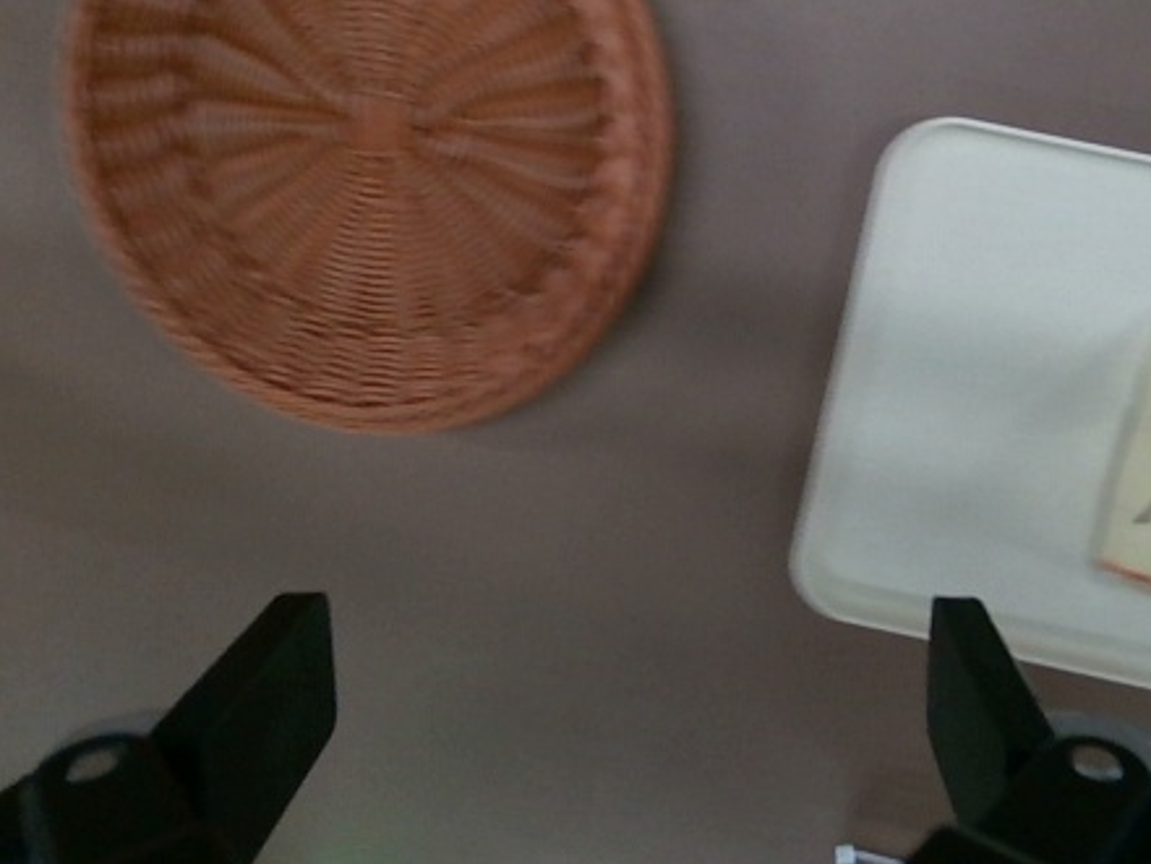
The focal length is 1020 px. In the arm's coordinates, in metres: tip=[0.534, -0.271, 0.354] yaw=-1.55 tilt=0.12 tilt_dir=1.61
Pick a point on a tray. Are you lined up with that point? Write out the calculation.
Tray: at (1024, 257)
Spot straight below the gripper: (768, 269)
Gap right in the image ≈ 0.125 m
Gap up in the image ≈ 0.006 m
Image right, in the arm's axes = (cos(yaw), sin(yaw)) = (cos(-1.55), sin(-1.55)) = (0.021, -1.000)
Image up, in the arm's axes = (-sin(yaw), cos(yaw)) = (1.000, 0.021)
Move = gap right · image right + gap up · image up = 0.125 · (0.021, -1.000) + 0.006 · (1.000, 0.021) = (0.009, -0.125) m
New position = tip + move = (0.534, -0.271) + (0.009, -0.125) = (0.543, -0.396) m
Distance to move = √(0.009² + (-0.125)²) = 0.125 m
Lined up (within 0.02 m)? 0.125 ≥ 0.02, so no
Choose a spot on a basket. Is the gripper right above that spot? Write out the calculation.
Basket: at (374, 110)
Spot straight below the gripper: (768, 269)
Gap right in the image ≈ -0.194 m
Gap up in the image ≈ 0.082 m
Image right, in the arm's axes = (cos(yaw), sin(yaw)) = (cos(-1.55), sin(-1.55)) = (0.021, -1.000)
Image up, in the arm's axes = (-sin(yaw), cos(yaw)) = (1.000, 0.021)
Move = gap right · image right + gap up · image up = -0.194 · (0.021, -1.000) + 0.082 · (1.000, 0.021) = (0.078, 0.196) m
New position = tip + move = (0.534, -0.271) + (0.078, 0.196) = (0.612, -0.075) m
Distance to move = √(0.078² + 0.196²) = 0.211 m
Lined up (within 0.02 m)? 0.211 ≥ 0.02, so no
